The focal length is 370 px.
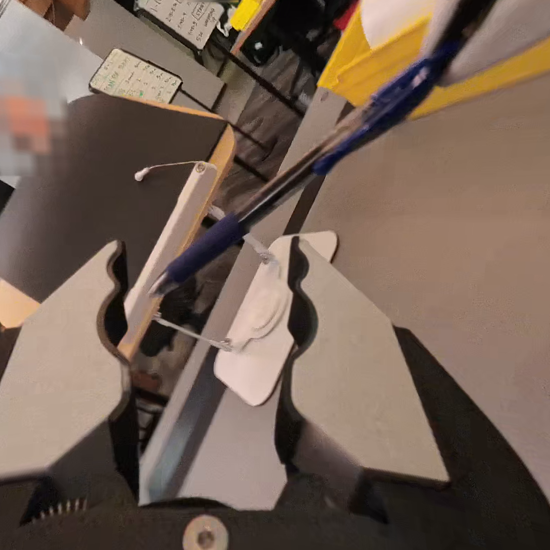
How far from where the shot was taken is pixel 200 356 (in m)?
0.623

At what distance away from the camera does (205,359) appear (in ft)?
1.972

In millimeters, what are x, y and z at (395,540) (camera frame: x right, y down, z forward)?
(15, 35, 53)

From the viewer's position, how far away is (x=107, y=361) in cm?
7.5

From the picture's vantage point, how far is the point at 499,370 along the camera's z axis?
0.252 metres

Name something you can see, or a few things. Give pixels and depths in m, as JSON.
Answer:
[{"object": "yellow bin", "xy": [385, 42], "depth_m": 0.351}, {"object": "white flat plate", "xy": [250, 370], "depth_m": 0.463}, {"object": "grey table", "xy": [487, 293], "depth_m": 0.283}, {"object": "blue pen", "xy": [269, 202], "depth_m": 0.141}]

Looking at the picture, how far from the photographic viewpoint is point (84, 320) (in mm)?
85

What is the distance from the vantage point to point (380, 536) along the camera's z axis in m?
0.052

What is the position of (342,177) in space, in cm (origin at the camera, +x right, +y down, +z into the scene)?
(7.6, -12.6, 52.0)

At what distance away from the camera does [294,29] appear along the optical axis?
8.500 feet

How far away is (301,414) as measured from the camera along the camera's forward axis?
71 mm
